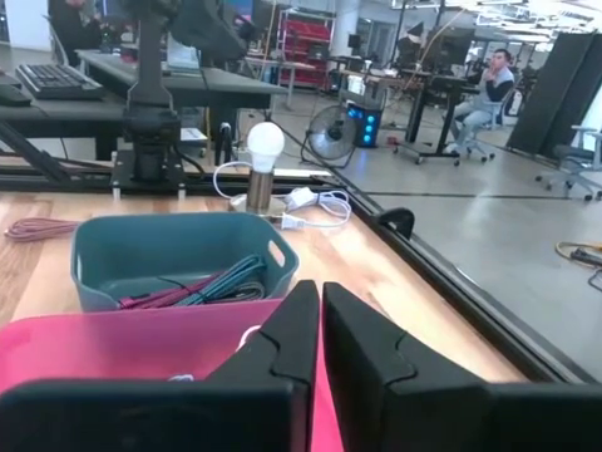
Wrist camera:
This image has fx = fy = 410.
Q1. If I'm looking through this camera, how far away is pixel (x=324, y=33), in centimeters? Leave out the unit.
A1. 442

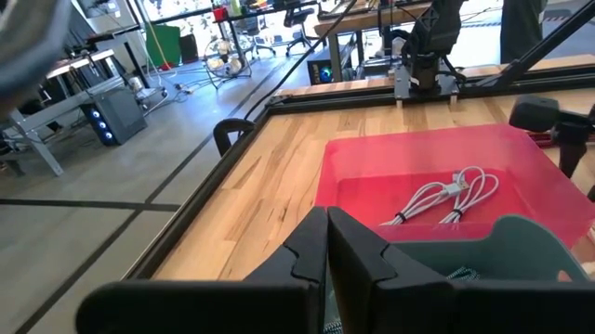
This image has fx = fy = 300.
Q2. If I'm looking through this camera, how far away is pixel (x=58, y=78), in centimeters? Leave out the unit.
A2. 338

